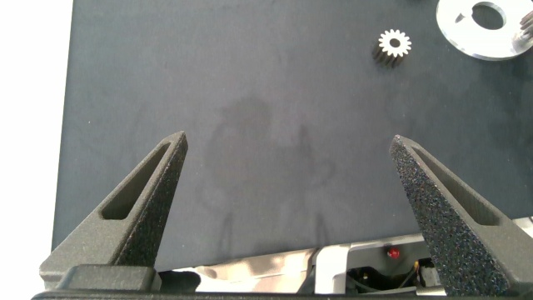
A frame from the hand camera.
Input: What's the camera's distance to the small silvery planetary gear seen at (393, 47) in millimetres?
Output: 351 millimeters
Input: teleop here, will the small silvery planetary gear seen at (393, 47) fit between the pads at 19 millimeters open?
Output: nope
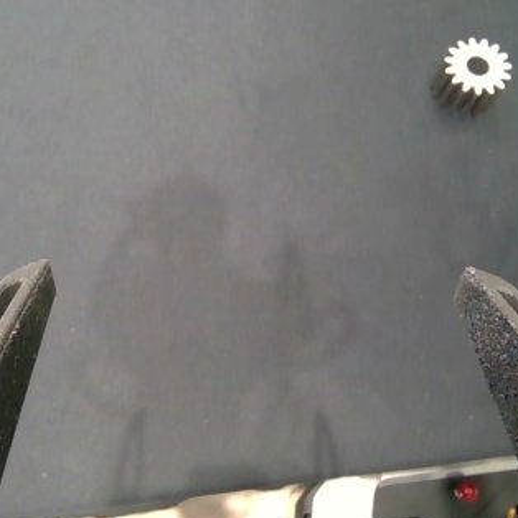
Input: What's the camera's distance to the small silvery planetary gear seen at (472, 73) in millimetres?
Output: 344 millimeters
